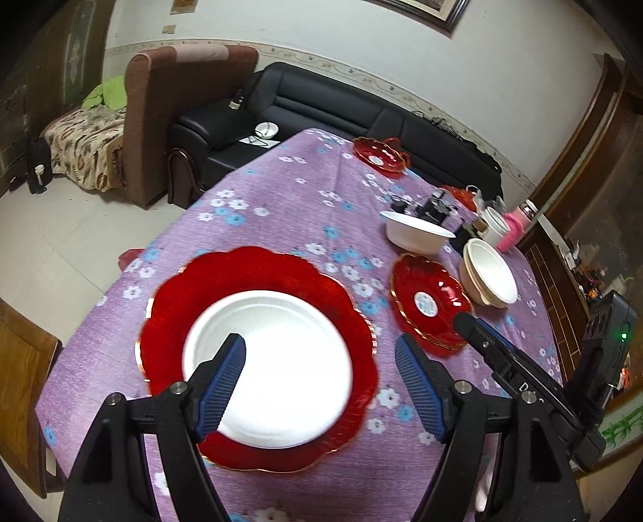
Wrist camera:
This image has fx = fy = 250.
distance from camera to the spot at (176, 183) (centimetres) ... 119
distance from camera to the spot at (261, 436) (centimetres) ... 14
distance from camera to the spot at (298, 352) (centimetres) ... 21
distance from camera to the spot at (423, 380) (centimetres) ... 8
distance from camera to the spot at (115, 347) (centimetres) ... 16
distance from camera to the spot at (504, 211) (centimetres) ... 112
